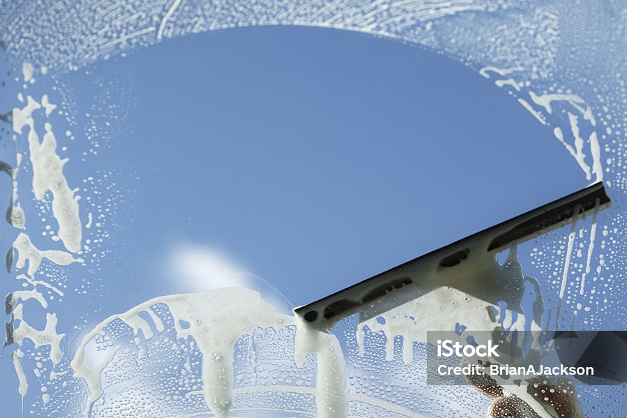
object length the squeegee	290mm
the squeegee depth value	854mm
